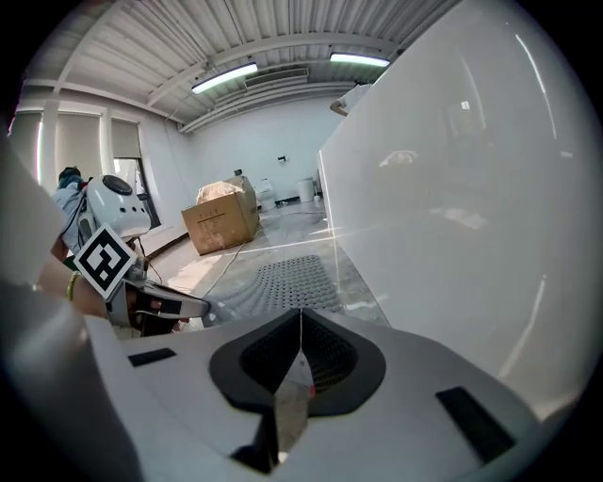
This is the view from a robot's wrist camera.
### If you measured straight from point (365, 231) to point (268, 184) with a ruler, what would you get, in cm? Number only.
302.7

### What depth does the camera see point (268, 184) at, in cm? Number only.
304.3

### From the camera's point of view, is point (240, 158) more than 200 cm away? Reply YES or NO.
YES

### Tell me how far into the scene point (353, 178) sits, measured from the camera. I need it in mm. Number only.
415

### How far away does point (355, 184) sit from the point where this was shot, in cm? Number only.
41.8

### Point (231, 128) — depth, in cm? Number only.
276.4

